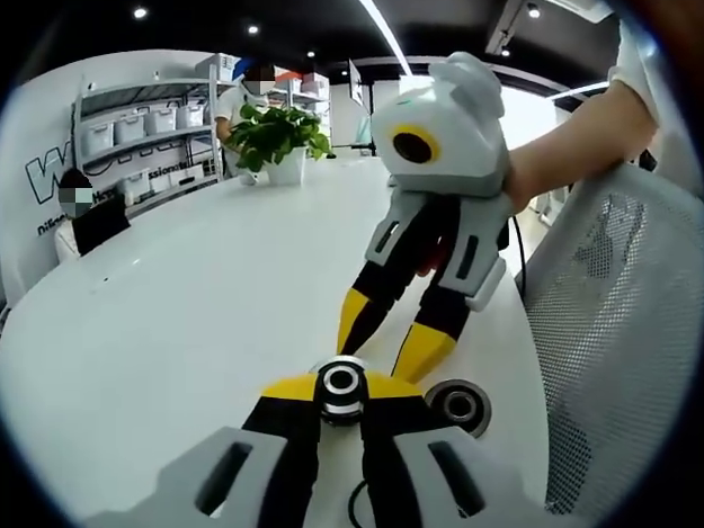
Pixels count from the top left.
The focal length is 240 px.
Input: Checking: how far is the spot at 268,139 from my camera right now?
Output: About 25.3 in.
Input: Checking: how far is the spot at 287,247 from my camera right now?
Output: About 12.6 in.
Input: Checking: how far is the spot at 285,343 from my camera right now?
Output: About 6.7 in.
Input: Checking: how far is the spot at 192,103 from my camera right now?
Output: About 74.4 in.
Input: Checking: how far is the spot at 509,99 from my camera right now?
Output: About 143.3 in.
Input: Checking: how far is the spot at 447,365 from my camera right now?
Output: About 5.8 in.
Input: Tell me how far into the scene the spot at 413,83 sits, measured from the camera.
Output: About 168.4 in.
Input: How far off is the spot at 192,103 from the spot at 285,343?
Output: About 127.9 in.
